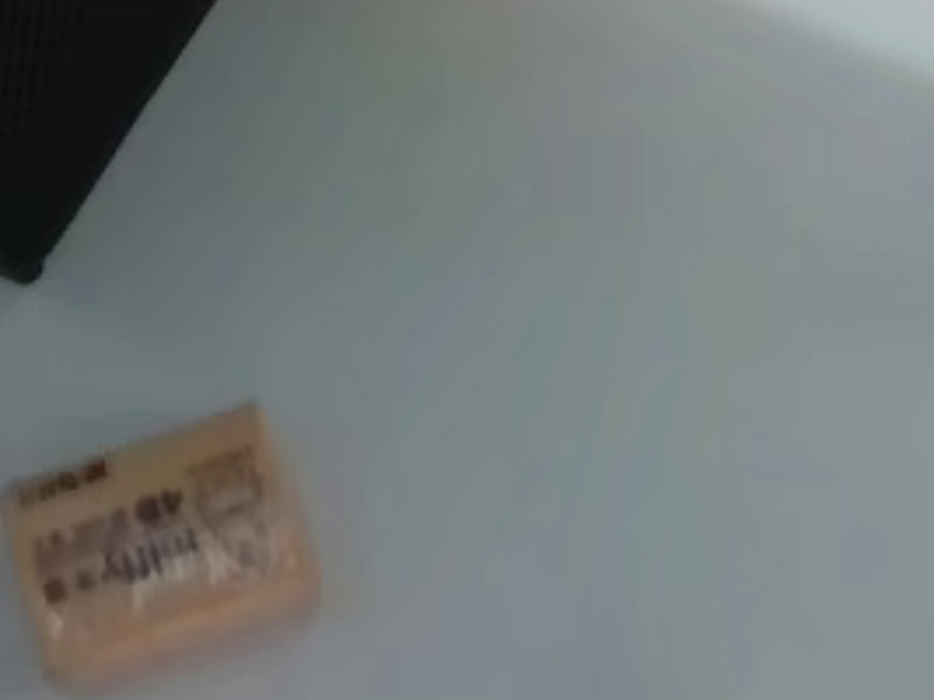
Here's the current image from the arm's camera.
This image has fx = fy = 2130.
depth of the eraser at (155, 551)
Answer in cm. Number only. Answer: 23.8
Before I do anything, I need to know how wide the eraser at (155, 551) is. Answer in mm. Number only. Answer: 32
